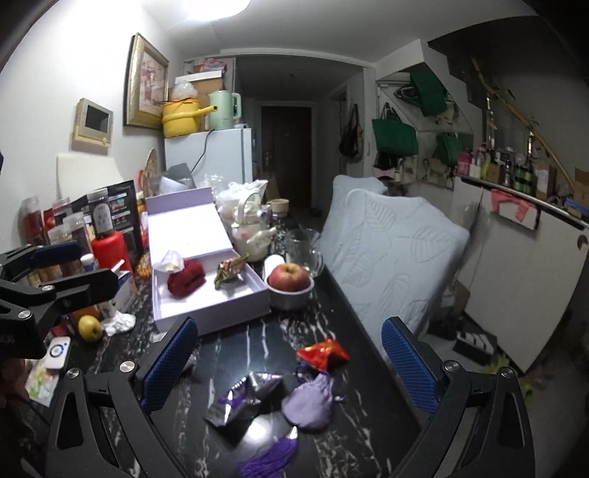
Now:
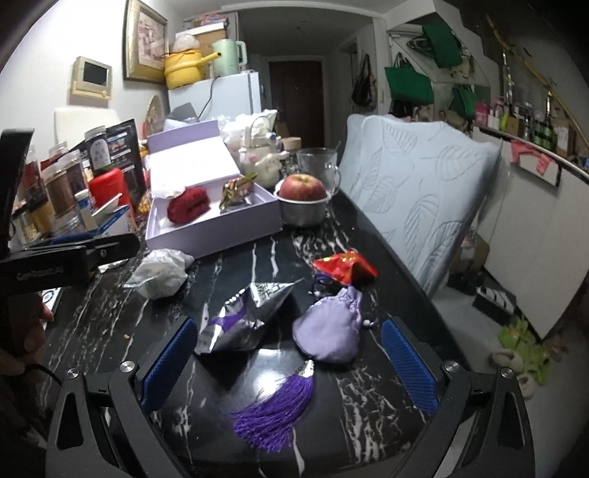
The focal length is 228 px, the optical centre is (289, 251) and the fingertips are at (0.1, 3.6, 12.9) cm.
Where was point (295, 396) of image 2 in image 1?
[284, 451]
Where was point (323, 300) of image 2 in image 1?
[304, 386]
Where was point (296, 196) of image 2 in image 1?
[283, 287]
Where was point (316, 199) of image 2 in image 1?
[300, 290]
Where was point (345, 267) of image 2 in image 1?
[322, 356]
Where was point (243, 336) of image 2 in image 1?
[245, 410]
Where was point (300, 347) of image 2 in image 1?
[287, 418]
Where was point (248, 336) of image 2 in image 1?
[248, 409]
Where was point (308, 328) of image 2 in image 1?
[293, 406]
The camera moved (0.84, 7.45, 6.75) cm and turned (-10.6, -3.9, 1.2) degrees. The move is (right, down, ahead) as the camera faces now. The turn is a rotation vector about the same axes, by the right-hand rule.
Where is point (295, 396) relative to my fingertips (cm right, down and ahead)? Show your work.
In image 1: (284, 451)
Lens distortion: too large to triangulate
Estimated depth ≈ 15.3 cm
Right of the camera ≈ 0.4 cm
Down from the camera ≈ 11.5 cm
Offset = (right, down, depth) - fingertips = (0.4, 11.5, 15.3) - (0.1, 3.6, 12.9) = (0.3, 7.9, 2.4) cm
Between the fingers? no
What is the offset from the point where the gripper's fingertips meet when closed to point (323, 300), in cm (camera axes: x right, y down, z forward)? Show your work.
In image 1: (304, 386)
Lens distortion: too large to triangulate
Estimated depth ≈ 20.7 cm
Right of the camera ≈ 3.2 cm
Down from the camera ≈ 4.7 cm
Offset = (right, down, depth) - fingertips = (3.2, 4.7, 20.7) - (0.1, 3.6, 12.9) = (3.1, 1.1, 7.8) cm
Between the fingers? no
